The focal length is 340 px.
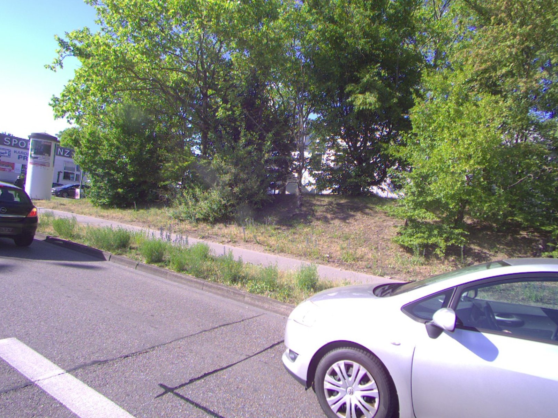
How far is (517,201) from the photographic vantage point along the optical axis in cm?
950

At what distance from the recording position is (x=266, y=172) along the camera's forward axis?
1531 cm

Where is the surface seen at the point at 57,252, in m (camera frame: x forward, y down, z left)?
(8.52, 1.03, 5.43)

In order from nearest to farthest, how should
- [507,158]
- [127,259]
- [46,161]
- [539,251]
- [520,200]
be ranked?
1. [127,259]
2. [539,251]
3. [520,200]
4. [507,158]
5. [46,161]

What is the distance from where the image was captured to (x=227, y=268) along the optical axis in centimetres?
730

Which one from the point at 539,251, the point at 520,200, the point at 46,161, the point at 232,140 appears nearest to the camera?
the point at 539,251

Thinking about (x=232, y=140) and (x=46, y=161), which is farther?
(x=46, y=161)

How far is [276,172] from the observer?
18.3 m

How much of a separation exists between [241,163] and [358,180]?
5.07 metres

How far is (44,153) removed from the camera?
21491mm

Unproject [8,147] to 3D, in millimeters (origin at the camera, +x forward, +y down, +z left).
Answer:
(47436, -7970, 36645)

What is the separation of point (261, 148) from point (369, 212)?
6153mm

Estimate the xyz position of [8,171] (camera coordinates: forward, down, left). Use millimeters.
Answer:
(47738, -4845, 36842)

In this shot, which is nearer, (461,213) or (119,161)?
(461,213)

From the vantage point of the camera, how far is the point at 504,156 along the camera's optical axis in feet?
31.3

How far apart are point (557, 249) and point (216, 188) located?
11352 mm

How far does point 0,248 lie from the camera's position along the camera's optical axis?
26.1ft

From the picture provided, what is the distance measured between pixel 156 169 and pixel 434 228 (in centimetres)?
1370

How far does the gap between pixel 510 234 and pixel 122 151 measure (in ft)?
51.3

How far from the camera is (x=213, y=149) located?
53.9 feet

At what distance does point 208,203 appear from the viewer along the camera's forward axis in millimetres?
14205

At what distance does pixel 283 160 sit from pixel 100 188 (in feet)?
30.8

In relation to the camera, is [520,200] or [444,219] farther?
[444,219]
